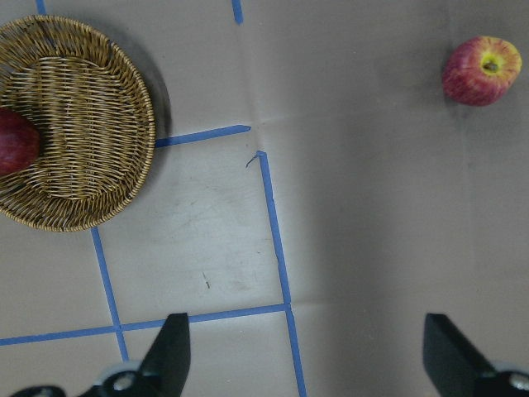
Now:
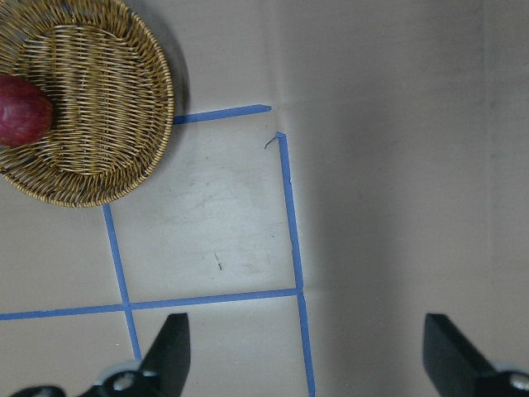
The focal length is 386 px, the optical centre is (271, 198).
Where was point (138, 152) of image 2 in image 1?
[123, 175]
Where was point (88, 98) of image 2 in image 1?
[74, 125]
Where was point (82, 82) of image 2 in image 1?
[67, 110]
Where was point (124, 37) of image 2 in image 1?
[106, 66]
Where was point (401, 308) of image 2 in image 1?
[389, 320]
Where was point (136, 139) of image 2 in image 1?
[121, 163]
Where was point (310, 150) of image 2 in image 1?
[290, 167]
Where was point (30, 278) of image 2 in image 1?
[22, 303]
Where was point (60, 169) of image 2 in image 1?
[48, 194]
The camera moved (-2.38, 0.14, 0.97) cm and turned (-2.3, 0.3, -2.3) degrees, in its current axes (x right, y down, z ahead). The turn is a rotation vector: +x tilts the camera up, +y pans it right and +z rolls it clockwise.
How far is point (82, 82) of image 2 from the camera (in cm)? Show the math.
Match in image 1: (67, 110)
Lens distortion: small
Without the rotation = (67, 110) rotated by (2.3, -0.3, 2.3) degrees = (66, 85)
Shift in x = 66 - 82 = -16 px
Pixels from centre = 66 - 271 = -205 px
Depth = (focal length × move right - pixels from centre × move ahead) / shift = (386 × (-2.38) - (-205) × 0.97) / (-16) = (-918.68 - (-198.85)) / (-16) = -719.83 / (-16) = 45.0 cm
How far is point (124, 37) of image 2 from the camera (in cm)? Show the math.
Match in image 1: (106, 66)
Lens distortion: small
Without the rotation = (106, 66) rotated by (2.3, -0.3, 2.3) degrees = (107, 41)
Shift in x = 107 - 124 = -17 px
Pixels from centre = 107 - 271 = -164 px
Depth = (focal length × move right - pixels from centre × move ahead) / shift = (386 × (-2.38) - (-164) × 0.97) / (-17) = (-918.68 - (-159.08)) / (-17) = -759.6 / (-17) = 44.7 cm
